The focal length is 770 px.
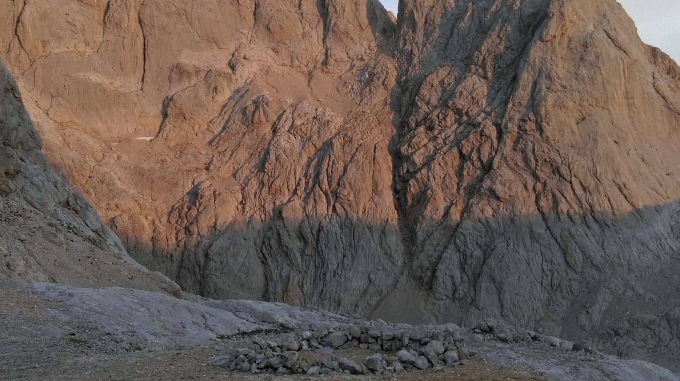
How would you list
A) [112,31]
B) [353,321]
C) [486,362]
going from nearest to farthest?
[486,362]
[353,321]
[112,31]

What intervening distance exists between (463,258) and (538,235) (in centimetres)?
363

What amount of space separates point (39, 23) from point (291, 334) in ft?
141

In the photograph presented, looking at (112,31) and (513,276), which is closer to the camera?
(513,276)

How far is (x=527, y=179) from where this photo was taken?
1483 inches

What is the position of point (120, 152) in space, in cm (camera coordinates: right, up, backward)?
(-1292, 225, -4463)

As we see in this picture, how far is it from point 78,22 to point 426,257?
1099 inches

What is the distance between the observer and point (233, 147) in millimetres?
44719

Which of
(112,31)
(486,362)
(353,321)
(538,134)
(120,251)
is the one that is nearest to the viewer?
(486,362)

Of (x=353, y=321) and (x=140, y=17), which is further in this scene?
(x=140, y=17)

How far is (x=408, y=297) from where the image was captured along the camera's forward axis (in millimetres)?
38240

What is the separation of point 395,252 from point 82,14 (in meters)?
26.7

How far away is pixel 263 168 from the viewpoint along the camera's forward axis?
43078 mm

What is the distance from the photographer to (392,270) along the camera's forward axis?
39339mm

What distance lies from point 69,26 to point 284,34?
14.2 metres

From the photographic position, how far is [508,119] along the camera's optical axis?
127ft

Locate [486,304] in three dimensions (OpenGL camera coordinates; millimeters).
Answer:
(6605, -5201, -35649)

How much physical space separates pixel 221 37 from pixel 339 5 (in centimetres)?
793

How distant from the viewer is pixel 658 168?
3732 cm

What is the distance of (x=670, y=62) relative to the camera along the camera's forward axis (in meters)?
40.8

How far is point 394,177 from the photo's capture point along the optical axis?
138ft

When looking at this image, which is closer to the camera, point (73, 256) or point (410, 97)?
point (73, 256)

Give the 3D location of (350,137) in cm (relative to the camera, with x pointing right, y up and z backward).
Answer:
(56, 292, -4269)
